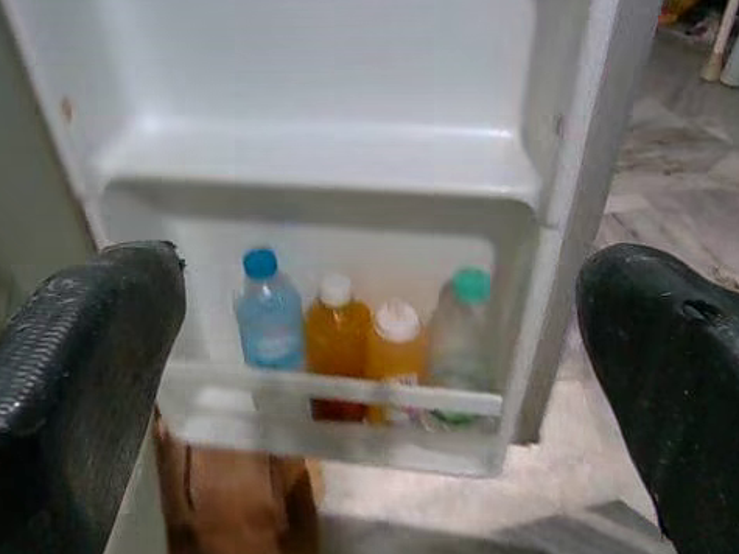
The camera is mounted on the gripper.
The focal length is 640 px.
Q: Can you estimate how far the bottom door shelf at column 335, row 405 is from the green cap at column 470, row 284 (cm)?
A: 19.1 cm.
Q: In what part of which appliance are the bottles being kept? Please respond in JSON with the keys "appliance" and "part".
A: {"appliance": "refrigerator", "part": "door shelf"}
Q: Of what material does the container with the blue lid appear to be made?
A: Clear plastic
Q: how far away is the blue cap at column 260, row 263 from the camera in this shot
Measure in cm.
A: 53.8 cm.
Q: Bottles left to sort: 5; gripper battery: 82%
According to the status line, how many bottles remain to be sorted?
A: 5 bottles
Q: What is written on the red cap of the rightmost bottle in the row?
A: That cap is green, not red.
